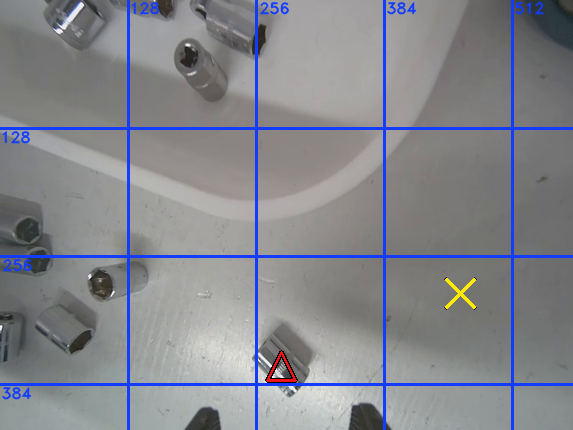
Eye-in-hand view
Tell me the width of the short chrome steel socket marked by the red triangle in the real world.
17 mm
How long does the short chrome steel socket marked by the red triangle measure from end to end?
27 mm
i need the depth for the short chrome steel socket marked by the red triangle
151 mm
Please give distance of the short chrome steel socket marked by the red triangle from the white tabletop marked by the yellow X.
90 mm
